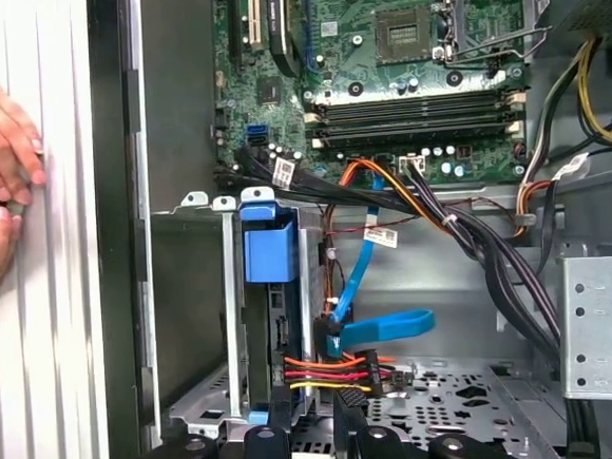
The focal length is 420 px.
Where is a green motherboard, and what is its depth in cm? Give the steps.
Location: (373, 94)
Edges: (216, 85), (524, 85)
Apparent size = 524 - 216 = 308 px
True size ≈ 24.4 cm
Distance = focal length · true size / apparent size = 420 · 24.4 / 308 = 33.3 cm
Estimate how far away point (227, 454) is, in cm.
10.9
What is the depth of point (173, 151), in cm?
27.1
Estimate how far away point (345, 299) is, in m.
0.291
